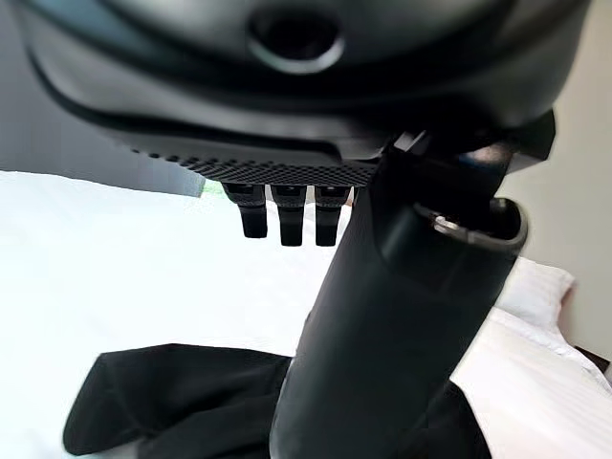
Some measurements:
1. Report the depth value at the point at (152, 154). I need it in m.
0.065 metres
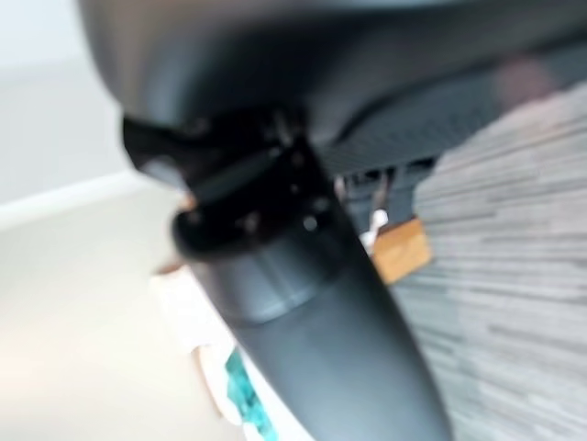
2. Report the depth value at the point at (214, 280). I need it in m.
0.055 metres
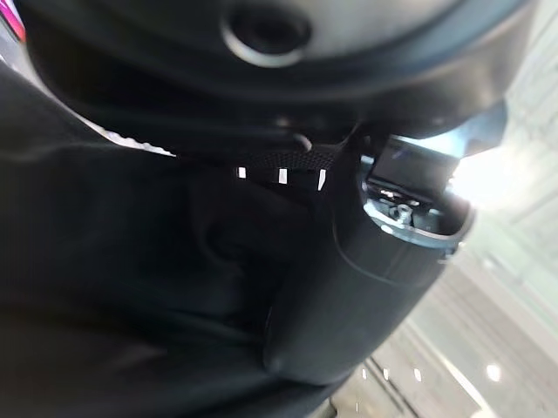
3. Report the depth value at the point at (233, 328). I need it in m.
0.077 metres
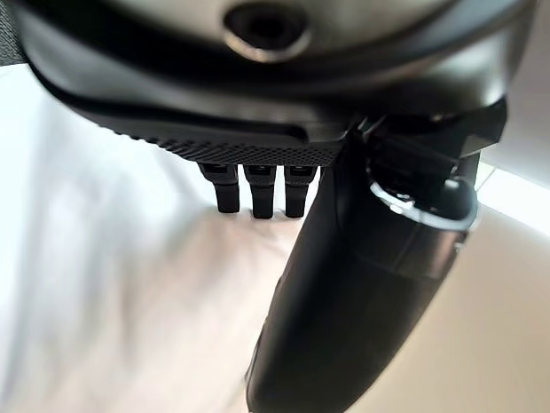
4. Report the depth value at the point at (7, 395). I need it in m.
0.144 metres
